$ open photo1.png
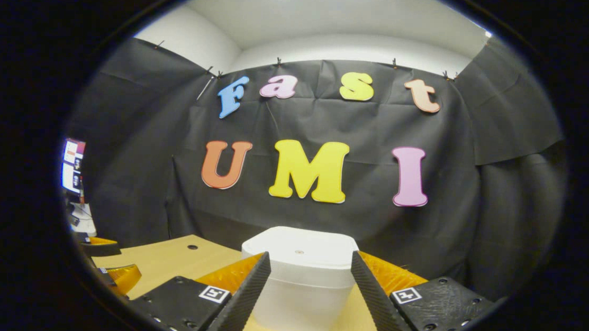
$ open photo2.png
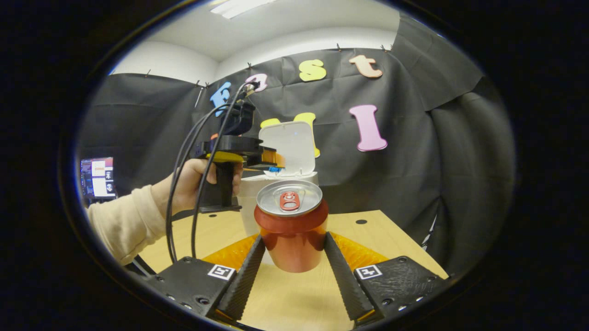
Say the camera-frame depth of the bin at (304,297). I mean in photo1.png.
Approximately 19.5 cm.
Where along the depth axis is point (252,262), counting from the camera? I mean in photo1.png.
Around 11.9 cm.
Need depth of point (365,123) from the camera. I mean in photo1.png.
Around 74.6 cm.
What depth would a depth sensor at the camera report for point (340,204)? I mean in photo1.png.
Its depth is about 67.2 cm.
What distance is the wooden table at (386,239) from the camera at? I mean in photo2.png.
The depth is 40.5 cm.
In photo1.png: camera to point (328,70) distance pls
Its depth is about 90.0 cm.
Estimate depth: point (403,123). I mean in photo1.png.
The camera is 67.9 cm from point (403,123).
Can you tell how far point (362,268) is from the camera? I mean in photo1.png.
Around 10.1 cm.
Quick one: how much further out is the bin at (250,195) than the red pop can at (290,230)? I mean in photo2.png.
It's 23.1 cm deeper.
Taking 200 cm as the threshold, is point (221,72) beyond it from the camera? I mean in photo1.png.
no
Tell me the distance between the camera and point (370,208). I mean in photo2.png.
71.7 cm, roughly.
